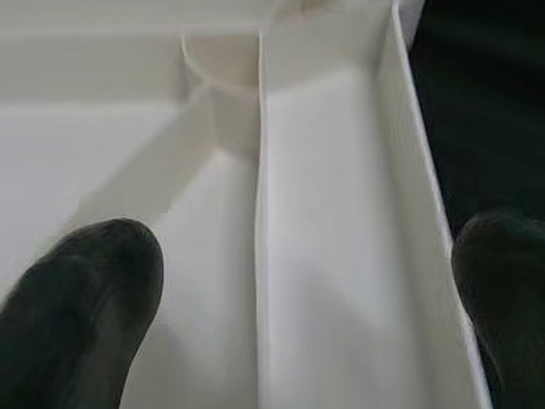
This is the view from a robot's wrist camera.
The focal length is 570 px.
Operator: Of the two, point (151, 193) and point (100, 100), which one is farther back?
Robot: point (100, 100)
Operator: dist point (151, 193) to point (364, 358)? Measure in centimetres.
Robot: 8
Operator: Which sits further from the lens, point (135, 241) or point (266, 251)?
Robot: point (266, 251)
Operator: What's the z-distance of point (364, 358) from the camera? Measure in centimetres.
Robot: 13
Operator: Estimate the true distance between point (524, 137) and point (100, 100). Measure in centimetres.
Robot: 16
